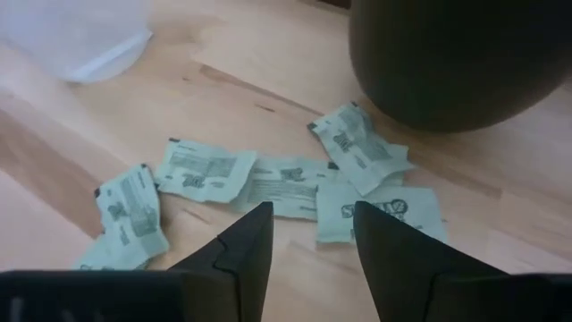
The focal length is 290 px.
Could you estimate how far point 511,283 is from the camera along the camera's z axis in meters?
0.041

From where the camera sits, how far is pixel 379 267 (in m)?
0.084

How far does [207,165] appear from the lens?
0.559 ft

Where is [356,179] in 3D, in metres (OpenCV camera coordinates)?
(0.037, 0.009, 0.155)

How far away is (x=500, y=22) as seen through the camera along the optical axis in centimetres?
9.4

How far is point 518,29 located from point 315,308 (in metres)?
0.135

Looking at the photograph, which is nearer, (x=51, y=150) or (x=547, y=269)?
(x=547, y=269)

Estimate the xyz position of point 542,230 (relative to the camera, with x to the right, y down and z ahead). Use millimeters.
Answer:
(126, 34, 142)

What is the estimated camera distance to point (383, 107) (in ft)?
0.523

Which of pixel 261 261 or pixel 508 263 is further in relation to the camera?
pixel 508 263

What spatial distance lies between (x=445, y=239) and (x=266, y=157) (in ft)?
0.333

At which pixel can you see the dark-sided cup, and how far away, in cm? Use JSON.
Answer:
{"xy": [447, 54], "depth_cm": 11.1}

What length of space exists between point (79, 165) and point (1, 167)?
53mm

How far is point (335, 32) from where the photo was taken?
0.214 metres

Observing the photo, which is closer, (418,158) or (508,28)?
(508,28)

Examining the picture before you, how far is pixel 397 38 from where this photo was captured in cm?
12.0

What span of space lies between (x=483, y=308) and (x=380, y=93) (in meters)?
0.119

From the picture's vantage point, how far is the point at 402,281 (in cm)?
7.1
